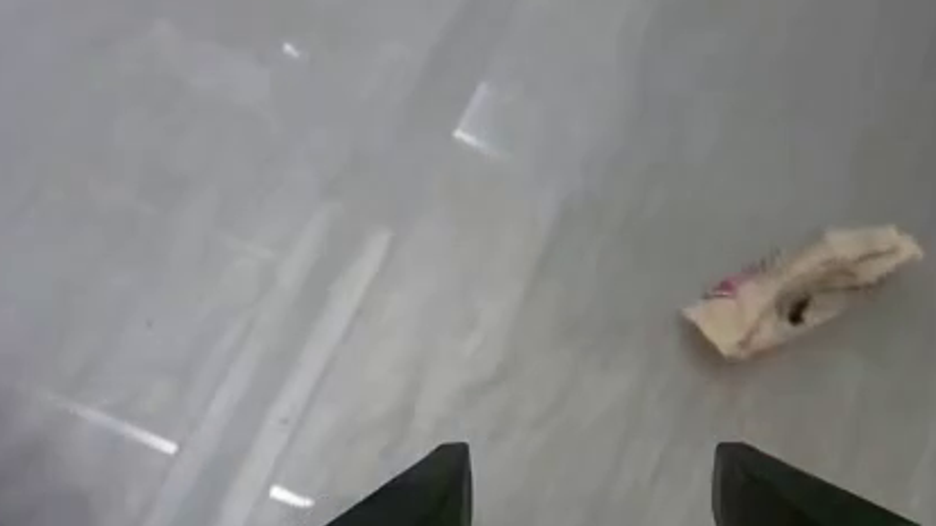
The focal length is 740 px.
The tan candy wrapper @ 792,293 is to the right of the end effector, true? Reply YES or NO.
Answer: YES.
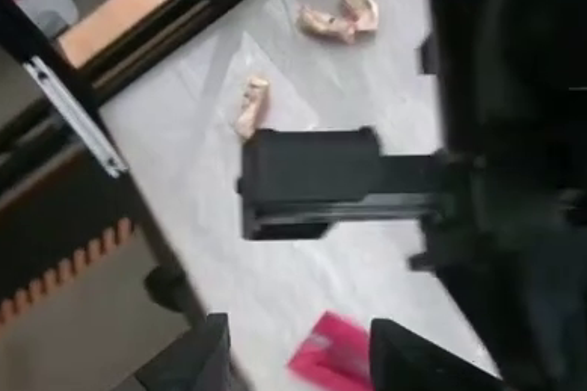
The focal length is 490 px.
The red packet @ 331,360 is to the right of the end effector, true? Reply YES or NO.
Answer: YES.
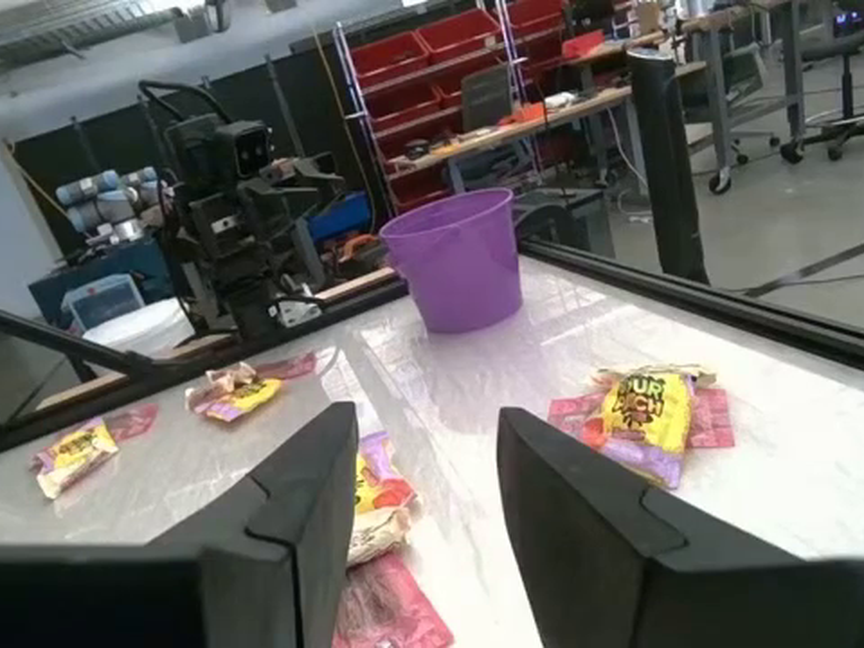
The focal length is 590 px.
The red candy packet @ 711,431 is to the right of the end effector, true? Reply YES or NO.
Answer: YES.
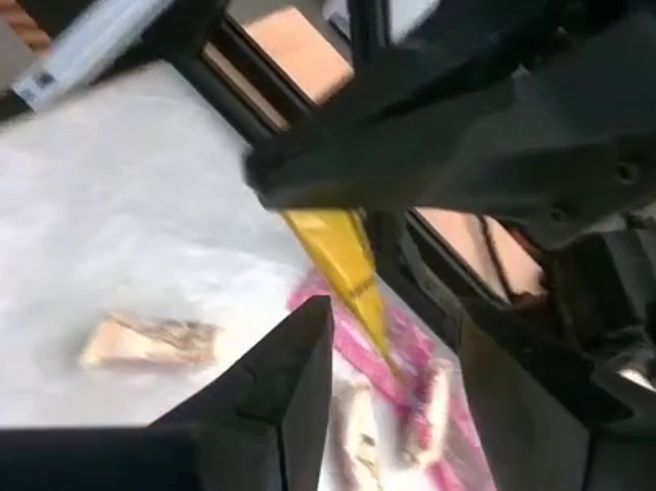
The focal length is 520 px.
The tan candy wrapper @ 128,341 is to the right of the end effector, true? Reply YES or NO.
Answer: NO.
